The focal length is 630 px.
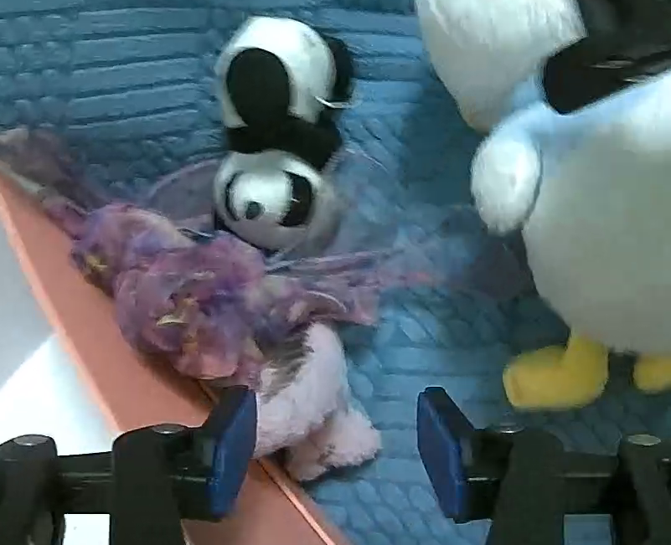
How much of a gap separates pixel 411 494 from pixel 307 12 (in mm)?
247

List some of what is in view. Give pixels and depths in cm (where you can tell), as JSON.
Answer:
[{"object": "small panda toy", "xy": [276, 141], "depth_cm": 29.5}, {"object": "pink box", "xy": [138, 365]}]

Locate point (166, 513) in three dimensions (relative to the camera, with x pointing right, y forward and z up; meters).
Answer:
(-0.023, 0.078, -0.033)

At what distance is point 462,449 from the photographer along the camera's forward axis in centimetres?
10.9

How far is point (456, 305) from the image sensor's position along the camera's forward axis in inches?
11.04

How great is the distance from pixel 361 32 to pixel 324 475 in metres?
0.229

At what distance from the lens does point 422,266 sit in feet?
0.940

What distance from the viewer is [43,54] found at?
0.823 feet

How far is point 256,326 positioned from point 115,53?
14.5 centimetres

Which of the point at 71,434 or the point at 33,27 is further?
the point at 71,434

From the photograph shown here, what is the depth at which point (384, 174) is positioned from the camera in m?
0.307

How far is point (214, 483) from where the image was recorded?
106 mm

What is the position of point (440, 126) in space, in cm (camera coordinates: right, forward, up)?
(5.3, 30.7, 7.4)

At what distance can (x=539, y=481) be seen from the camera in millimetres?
85

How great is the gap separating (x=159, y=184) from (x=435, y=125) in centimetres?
14.5

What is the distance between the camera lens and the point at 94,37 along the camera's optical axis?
0.258m
